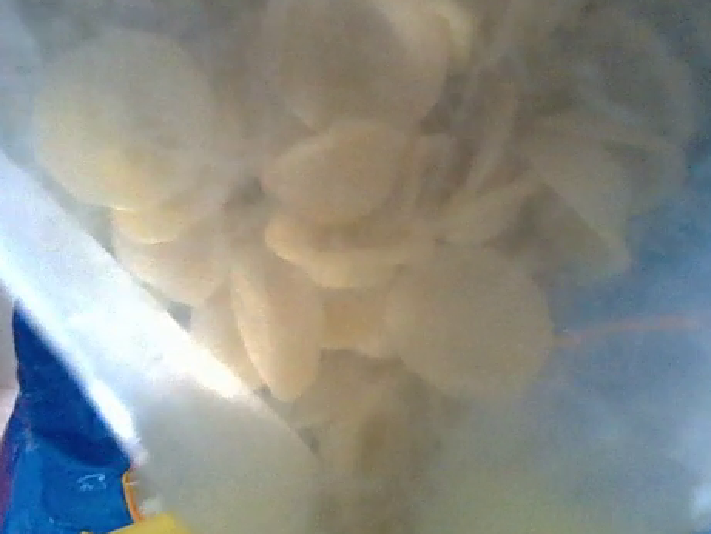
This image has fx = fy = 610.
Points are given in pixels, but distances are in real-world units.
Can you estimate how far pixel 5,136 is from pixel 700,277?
about 15.3 centimeters
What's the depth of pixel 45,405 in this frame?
about 12.4 centimeters
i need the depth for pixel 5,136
about 13.0 centimeters
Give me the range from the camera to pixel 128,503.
about 11.8 centimeters
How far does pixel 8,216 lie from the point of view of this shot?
about 13.5 centimeters
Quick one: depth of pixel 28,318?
about 13.5 centimeters
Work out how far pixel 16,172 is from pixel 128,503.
about 7.4 centimeters
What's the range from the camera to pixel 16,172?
about 13.2 centimeters
